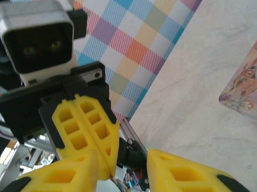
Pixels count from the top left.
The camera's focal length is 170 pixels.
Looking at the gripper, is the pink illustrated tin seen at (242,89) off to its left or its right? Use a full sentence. From the hand's current position, the pink illustrated tin seen at (242,89) is to the right.
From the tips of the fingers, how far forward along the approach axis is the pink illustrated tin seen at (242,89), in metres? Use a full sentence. The forward offset of the pink illustrated tin seen at (242,89) from the gripper's fingertips along the gripper's pointing direction is 0.198 m.
